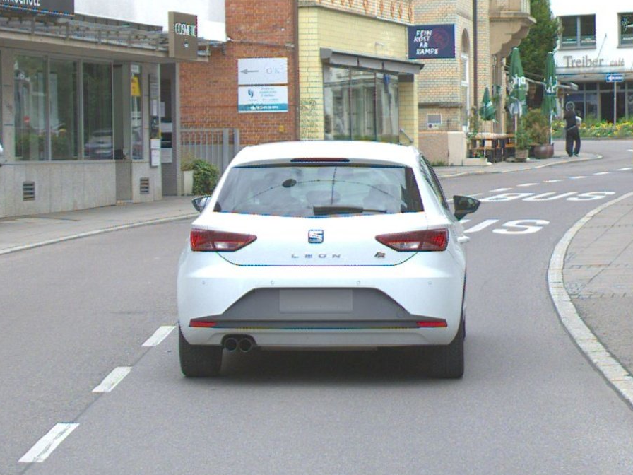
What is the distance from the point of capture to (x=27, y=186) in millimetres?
37897

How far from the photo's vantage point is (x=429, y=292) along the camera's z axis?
1367 centimetres

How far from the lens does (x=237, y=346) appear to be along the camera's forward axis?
544 inches

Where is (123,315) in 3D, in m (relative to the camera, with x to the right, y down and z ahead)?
(-1.57, 0.64, 19.90)

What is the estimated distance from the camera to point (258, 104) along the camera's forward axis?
56.8 meters

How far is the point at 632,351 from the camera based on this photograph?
1618cm

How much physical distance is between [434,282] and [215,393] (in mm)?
1458

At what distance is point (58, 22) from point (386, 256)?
23.3 metres

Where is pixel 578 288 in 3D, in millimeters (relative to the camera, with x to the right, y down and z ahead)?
(2467, 481, 22750)

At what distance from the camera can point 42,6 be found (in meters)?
35.6

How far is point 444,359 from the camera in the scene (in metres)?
14.2

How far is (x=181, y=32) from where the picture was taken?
42.3 m

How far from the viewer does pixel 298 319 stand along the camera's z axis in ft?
44.8

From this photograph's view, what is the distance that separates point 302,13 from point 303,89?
1772mm

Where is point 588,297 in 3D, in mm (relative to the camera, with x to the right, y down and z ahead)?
(2385, 527, 21233)

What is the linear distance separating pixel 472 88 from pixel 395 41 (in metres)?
10.7

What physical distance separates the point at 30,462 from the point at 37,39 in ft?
82.1

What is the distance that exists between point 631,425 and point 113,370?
4.10 metres

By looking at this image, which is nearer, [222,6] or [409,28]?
[222,6]
